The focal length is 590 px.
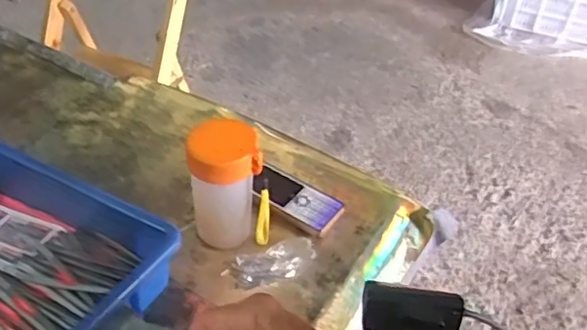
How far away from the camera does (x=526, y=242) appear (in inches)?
53.73

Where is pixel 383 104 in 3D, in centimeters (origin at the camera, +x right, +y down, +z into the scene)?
(27.2, -18.1, 177.8)

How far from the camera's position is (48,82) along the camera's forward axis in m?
0.850

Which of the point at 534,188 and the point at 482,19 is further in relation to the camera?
the point at 482,19

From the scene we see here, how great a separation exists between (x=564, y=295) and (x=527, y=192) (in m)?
0.310

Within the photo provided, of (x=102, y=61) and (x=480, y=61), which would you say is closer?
(x=102, y=61)

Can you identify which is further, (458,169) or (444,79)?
(444,79)

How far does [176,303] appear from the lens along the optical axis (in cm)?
58.4

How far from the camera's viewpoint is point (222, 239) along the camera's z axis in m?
0.639

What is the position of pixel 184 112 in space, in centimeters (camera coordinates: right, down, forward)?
(-14.9, -7.2, 81.1)

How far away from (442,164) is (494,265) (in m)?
0.342

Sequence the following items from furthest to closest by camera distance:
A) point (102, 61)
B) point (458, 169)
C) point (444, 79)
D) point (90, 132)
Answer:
point (444, 79) → point (458, 169) → point (102, 61) → point (90, 132)

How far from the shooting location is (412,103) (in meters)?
1.789

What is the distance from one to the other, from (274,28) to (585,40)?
106.9 centimetres

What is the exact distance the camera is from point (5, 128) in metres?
0.765

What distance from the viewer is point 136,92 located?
843mm

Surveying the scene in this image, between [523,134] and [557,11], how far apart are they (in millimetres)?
620

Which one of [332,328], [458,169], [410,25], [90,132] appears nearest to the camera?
[332,328]

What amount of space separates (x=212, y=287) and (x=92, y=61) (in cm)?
96.5

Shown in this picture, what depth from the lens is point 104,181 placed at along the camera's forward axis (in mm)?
703

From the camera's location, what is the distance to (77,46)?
1.410 m

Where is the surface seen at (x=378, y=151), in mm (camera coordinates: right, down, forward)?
(234, -36, 1621)

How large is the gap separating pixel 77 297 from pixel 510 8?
1.925 m
